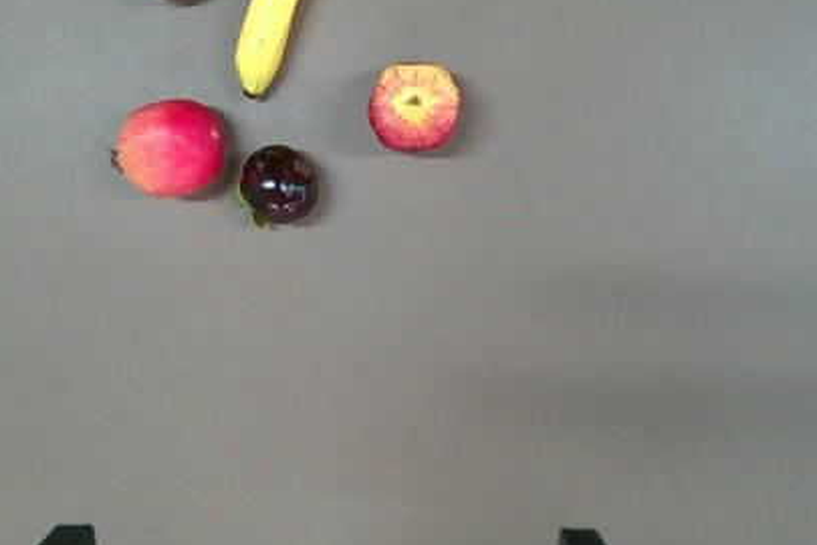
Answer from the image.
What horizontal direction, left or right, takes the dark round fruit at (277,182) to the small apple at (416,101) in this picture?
right

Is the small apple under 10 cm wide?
yes

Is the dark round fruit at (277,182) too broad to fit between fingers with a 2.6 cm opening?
yes

